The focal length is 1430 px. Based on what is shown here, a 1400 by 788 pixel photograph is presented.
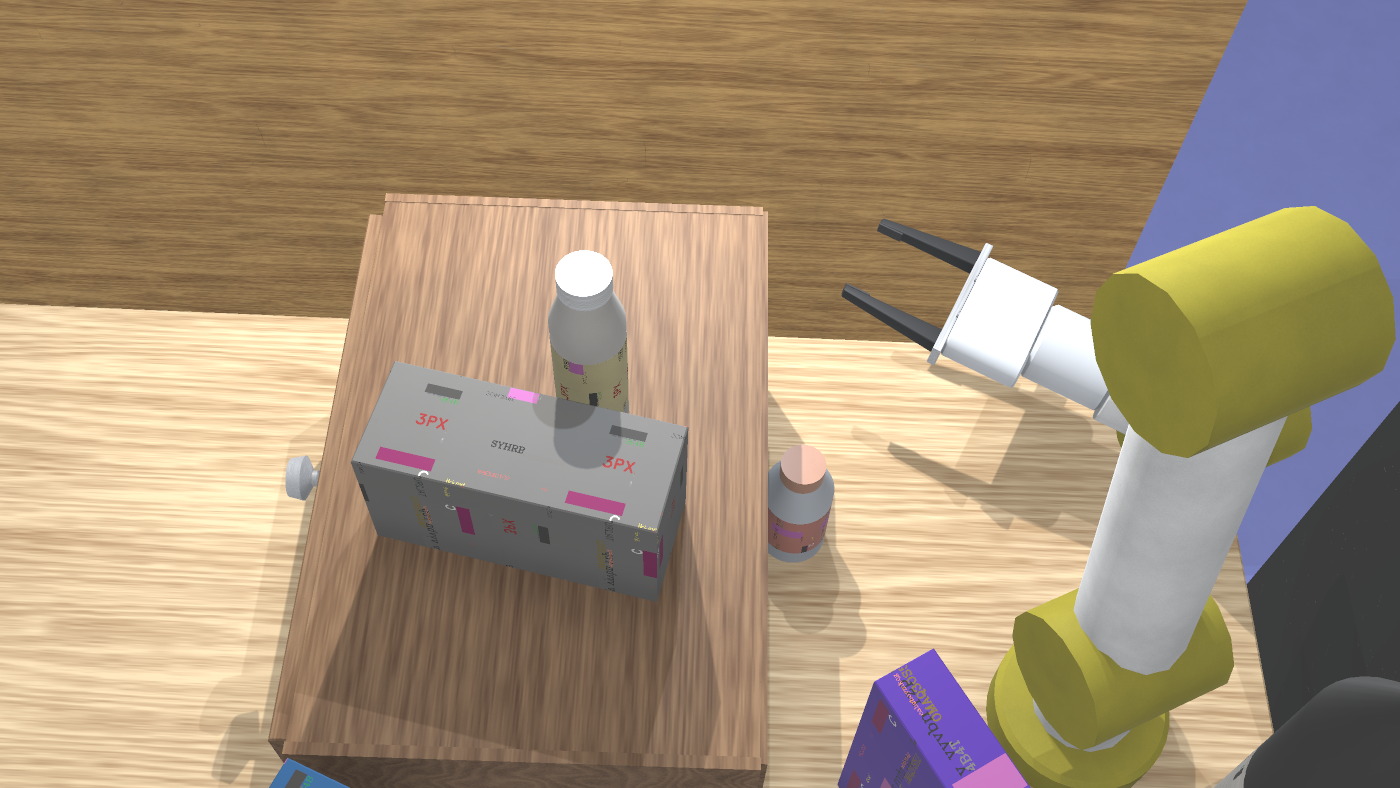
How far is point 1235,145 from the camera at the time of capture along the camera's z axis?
2.37 m

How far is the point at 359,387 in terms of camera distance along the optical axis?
859 mm

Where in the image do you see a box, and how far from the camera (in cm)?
[524, 479], 73.2 cm

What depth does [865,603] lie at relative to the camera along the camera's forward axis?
994 millimetres

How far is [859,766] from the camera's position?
0.86 m

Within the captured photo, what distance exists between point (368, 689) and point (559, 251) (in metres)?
0.31

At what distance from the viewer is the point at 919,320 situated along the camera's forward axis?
3.213 ft

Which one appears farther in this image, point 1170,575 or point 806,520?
point 806,520

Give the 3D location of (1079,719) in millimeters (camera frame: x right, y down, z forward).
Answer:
(219, 188, 823)

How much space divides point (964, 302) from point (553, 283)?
287mm

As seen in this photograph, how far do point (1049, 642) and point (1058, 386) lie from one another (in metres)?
0.21

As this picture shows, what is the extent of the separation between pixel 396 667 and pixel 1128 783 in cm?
46.4

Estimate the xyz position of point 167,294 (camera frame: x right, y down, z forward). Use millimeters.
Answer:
(-543, -102, 1456)

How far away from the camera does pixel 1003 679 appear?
93.0 centimetres

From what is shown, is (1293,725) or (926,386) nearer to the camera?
(1293,725)

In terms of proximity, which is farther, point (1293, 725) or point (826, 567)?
point (826, 567)

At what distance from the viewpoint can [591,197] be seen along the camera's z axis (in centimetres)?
130.4

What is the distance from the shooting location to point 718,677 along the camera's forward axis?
768 millimetres
